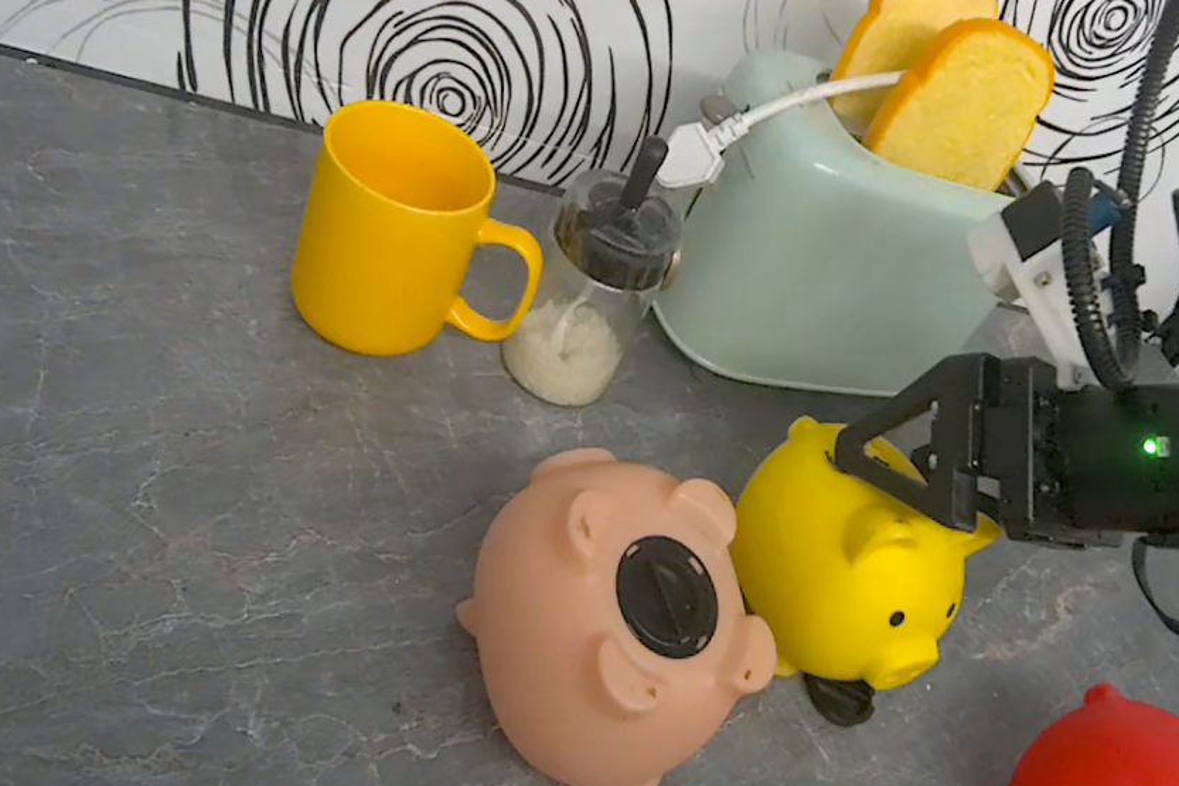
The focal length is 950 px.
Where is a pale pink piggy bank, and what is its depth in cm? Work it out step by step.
Pixel: (609, 621)
Edges: (508, 505), (720, 726)
Size in the image = sqrt((720 - 508)**2 + (726 - 505)**2) = 306 px
True size ~ 10.8 cm
Depth = focal length * true size / size in the image = 950 * 10.8 / 306 = 33.5 cm
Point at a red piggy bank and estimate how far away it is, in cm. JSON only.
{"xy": [1118, 773], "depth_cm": 40.3}
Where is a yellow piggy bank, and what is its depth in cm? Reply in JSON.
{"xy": [844, 561], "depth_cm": 42.6}
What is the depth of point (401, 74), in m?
0.637
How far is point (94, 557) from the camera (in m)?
0.364
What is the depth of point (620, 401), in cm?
55.2
